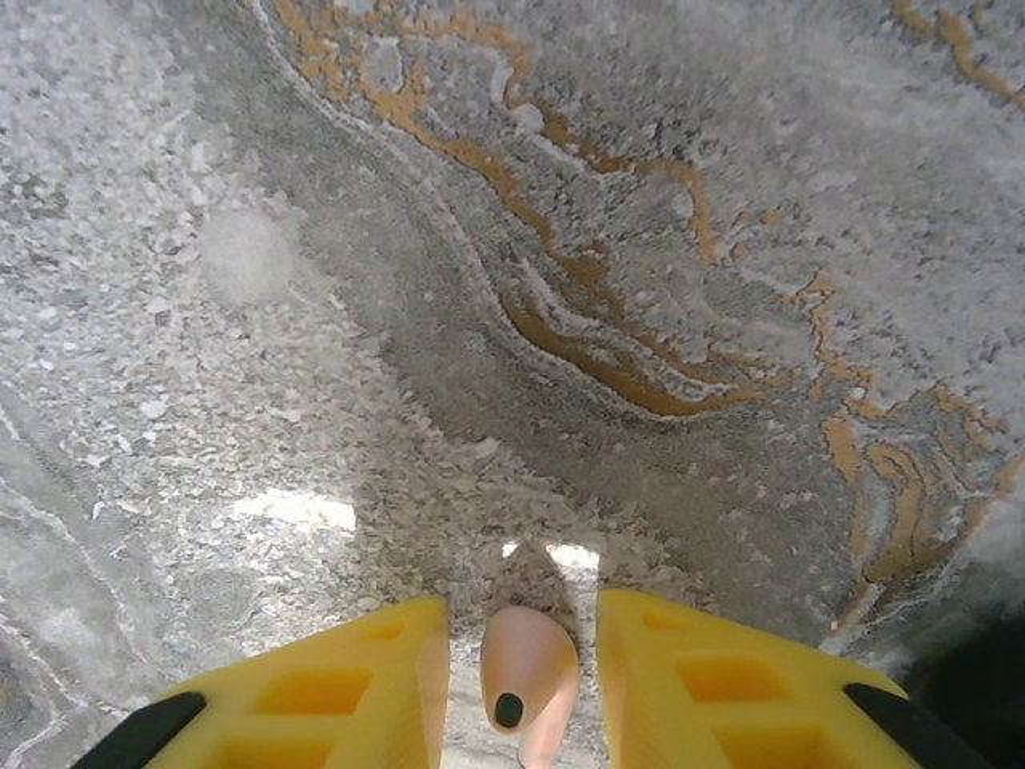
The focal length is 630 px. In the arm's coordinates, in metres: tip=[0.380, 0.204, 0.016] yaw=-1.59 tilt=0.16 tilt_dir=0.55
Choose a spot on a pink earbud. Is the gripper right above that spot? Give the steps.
Pink earbud: pixel (529, 654)
Spot straight below the gripper: (521, 622)
Offset right in the image ≈ 0.001 m
Offset up in the image ≈ -0.001 m
Image right, in the arm's axes = (cos(yaw), sin(yaw)) = (cos(-1.59), sin(-1.59)) = (-0.019, -1.000)
Image up, in the arm's axes = (-sin(yaw), cos(yaw)) = (1.000, -0.019)
Move = offset right × image right + offset up × image up = 0.001 × (-0.019, -1.000) + (-0.001) × (1.000, -0.019) = (-0.001, -0.001) m
Goal = tip + move = (0.380, 0.204) + (-0.001, -0.001) = (0.379, 0.203) m
Distance to move = √((-0.001)² + (-0.001)²) = 0.001 m
Lined up (within 0.02 m)? 0.001 < 0.02, so yes
